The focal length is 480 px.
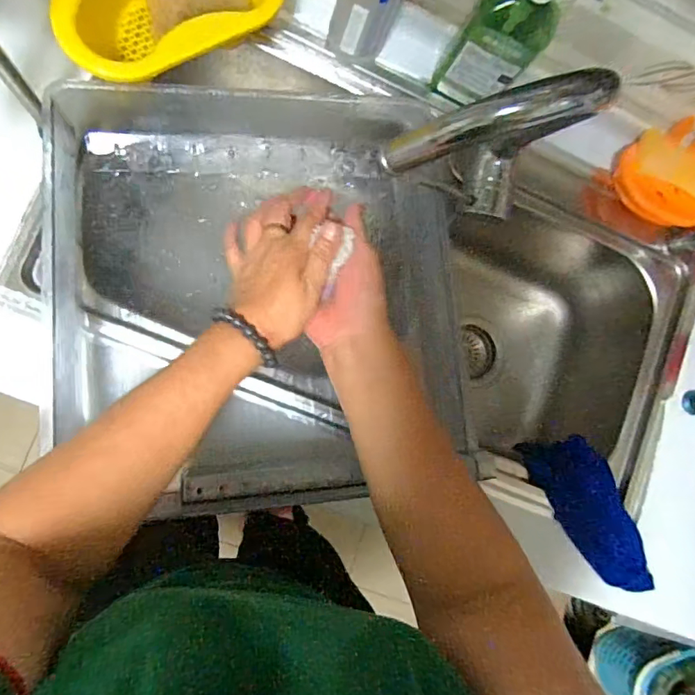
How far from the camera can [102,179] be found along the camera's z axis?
503 mm

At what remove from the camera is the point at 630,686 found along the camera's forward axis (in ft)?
3.144

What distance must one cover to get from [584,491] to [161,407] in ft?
1.691

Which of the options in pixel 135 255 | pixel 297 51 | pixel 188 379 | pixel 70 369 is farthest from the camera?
pixel 297 51

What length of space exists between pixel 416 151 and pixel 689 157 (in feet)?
1.554

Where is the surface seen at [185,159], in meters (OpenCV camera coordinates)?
(-0.180, -0.208, 0.529)

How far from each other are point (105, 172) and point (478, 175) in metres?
0.400

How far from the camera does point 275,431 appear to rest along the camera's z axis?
520 mm

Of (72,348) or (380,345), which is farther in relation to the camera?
(72,348)

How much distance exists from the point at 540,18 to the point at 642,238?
0.312 metres

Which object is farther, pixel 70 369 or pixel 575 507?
pixel 575 507

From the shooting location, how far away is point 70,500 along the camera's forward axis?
0.287m

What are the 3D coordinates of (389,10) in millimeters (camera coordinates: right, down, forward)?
(42, -350, 511)

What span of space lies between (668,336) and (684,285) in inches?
2.67

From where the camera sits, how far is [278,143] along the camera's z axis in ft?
1.813

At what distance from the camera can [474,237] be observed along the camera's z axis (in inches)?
31.75

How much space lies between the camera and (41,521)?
274mm

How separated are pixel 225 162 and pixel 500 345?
0.506 meters

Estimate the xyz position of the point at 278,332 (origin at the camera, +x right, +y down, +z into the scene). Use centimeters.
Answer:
(-5.5, -1.2, 37.7)

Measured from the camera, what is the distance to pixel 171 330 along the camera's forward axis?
1.682 ft

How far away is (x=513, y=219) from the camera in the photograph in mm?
784

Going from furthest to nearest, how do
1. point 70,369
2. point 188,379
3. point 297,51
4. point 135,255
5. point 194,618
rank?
point 297,51, point 135,255, point 70,369, point 188,379, point 194,618

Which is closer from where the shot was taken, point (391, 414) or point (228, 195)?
point (391, 414)
